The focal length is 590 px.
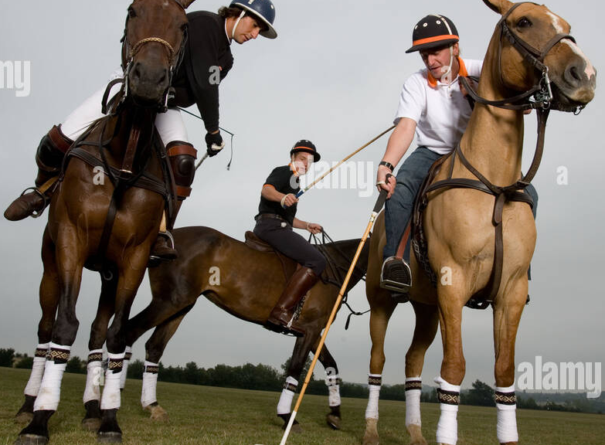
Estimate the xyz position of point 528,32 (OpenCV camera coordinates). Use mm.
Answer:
(1829, -1538, 4662)

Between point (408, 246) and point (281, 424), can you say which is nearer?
point (408, 246)

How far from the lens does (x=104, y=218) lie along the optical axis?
5.43 metres

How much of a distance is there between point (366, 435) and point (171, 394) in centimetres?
835

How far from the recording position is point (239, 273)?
32.4 ft

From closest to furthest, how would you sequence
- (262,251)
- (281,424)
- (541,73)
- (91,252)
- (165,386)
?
(541,73), (91,252), (281,424), (262,251), (165,386)

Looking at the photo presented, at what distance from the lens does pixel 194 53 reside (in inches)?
227

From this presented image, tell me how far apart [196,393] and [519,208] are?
12.1 metres

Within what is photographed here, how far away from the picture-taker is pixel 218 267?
9.76 metres

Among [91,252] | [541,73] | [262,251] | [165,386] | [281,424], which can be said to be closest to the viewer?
[541,73]

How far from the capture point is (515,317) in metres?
4.88

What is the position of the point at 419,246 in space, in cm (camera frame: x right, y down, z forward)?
(113, 23, 559)

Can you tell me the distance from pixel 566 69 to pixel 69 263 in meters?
4.37

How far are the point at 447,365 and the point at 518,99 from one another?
228 cm

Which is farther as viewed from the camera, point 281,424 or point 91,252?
point 281,424

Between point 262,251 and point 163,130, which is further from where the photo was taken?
point 262,251

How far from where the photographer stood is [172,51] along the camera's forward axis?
4926mm

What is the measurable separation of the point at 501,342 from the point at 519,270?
636mm

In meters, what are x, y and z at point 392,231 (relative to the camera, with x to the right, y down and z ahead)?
(0.89, 0.08, 5.72)

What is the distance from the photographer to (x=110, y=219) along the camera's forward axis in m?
5.43

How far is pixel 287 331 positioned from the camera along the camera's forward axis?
9.97m

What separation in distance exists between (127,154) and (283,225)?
486 cm

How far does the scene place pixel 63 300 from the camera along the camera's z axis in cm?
516
